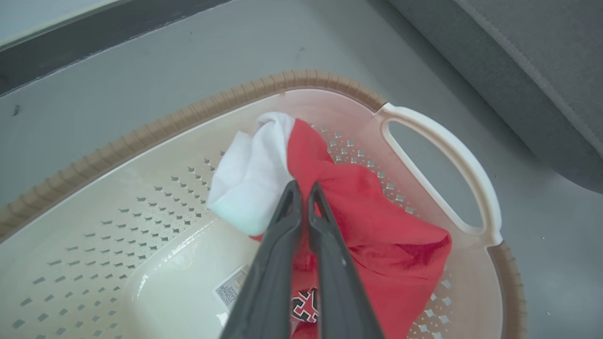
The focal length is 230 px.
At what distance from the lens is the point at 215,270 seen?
0.235 metres

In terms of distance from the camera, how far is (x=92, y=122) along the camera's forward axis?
9.55 inches

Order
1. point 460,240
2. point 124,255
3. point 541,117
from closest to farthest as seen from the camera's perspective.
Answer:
point 460,240 < point 124,255 < point 541,117

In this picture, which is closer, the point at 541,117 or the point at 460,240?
the point at 460,240

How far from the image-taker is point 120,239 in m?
0.194

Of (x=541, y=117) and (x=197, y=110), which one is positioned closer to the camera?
(x=197, y=110)

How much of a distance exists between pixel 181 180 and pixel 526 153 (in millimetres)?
525

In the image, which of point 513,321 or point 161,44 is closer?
point 513,321

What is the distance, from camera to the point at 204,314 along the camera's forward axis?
223mm

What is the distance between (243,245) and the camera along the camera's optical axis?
0.806ft

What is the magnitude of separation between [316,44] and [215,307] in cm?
36.8

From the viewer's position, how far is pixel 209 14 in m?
0.310

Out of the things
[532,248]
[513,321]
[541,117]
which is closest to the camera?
[513,321]

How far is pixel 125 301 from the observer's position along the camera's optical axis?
0.211 metres

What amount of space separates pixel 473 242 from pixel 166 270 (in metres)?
0.266

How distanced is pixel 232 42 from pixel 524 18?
13.27 inches

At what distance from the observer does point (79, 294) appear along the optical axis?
18.0cm

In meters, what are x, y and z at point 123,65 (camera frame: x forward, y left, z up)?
(0.266, 0.219, 0.140)

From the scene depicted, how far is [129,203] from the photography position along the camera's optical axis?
0.175 metres

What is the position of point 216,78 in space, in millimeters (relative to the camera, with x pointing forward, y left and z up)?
(290, 111, 131)

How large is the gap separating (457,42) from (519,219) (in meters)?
0.281

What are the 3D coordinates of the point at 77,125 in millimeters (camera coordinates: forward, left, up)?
(238, 249, 60)

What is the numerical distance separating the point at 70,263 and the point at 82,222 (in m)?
0.044
